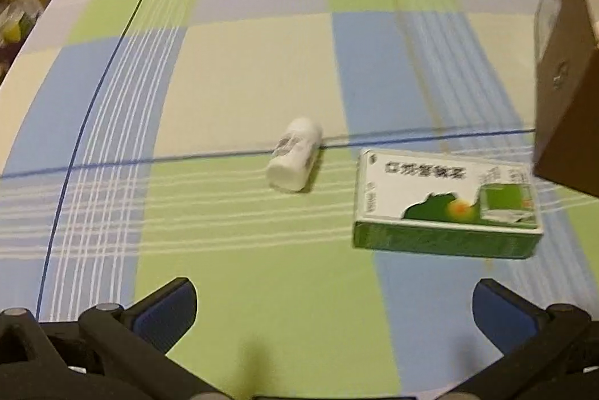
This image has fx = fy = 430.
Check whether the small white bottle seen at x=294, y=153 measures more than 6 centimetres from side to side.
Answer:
no
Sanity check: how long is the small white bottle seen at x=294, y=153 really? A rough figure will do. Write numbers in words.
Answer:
five centimetres
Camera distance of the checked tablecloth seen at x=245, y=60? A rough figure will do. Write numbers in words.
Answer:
thirty-six centimetres
